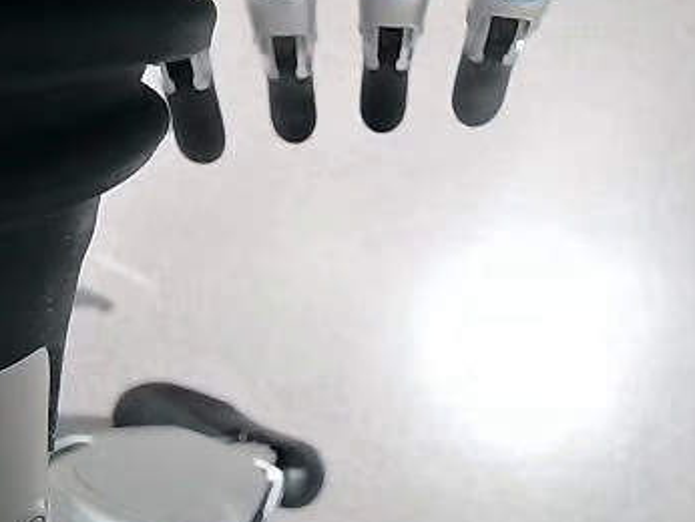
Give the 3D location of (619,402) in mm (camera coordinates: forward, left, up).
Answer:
(622, -266, -138)

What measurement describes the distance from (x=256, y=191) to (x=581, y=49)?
0.36m

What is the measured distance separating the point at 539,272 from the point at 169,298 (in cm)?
37.0

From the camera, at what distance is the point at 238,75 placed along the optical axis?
62.1 cm

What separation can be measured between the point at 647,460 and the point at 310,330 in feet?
1.16

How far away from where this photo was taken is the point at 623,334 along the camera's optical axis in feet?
2.04

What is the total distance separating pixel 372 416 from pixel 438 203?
0.22 metres

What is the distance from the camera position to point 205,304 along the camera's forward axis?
621mm

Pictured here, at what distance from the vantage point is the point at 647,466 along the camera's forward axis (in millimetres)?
622

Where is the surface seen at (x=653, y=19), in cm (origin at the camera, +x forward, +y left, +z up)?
(62.2, -31.3, 24.8)

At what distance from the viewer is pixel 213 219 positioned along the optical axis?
62.1 centimetres

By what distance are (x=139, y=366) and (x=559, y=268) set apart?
0.43 meters

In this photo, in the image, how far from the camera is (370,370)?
2.042 feet

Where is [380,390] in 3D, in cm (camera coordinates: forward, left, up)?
(62.3, -3.2, -12.7)

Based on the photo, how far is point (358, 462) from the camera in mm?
623

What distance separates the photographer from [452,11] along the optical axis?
62.1cm

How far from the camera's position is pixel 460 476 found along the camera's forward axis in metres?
0.62

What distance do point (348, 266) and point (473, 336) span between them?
14.2cm
